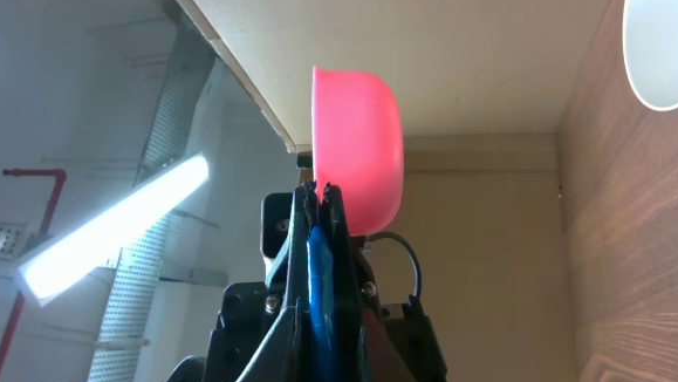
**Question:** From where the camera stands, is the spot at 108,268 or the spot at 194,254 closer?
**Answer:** Should be the spot at 108,268.

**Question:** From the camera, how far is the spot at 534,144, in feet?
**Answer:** That's 3.4 ft.

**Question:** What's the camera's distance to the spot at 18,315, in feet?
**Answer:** Estimated at 6.6 ft.

